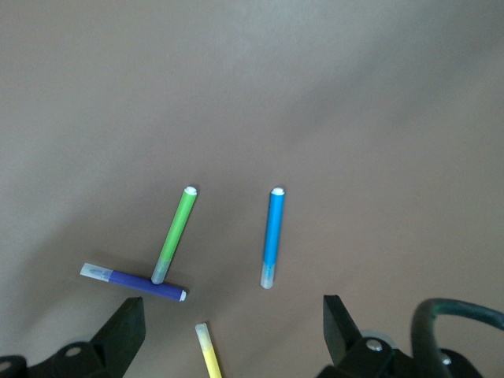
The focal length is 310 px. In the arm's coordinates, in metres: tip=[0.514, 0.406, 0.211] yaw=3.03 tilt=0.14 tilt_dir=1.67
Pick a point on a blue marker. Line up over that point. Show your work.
Blue marker: pixel (276, 212)
Spot straight below the gripper: (237, 194)
Offset right in the image ≈ 0.046 m
Offset up in the image ≈ -0.020 m
Image right, in the arm's axes = (cos(yaw), sin(yaw)) = (cos(3.03), sin(3.03)) = (-0.994, 0.111)
Image up, in the arm's axes = (-sin(yaw), cos(yaw)) = (-0.111, -0.994)
Move = offset right × image right + offset up × image up = 0.046 × (-0.994, 0.111) + (-0.020) × (-0.111, -0.994) = (-0.044, 0.025) m
New position = tip + move = (0.514, 0.406) + (-0.044, 0.025) = (0.470, 0.431) m
Distance to move = √((-0.044)² + 0.025²) = 0.051 m
Lined up to begin with (within 0.02 m)? 0.051 ≥ 0.02, so no
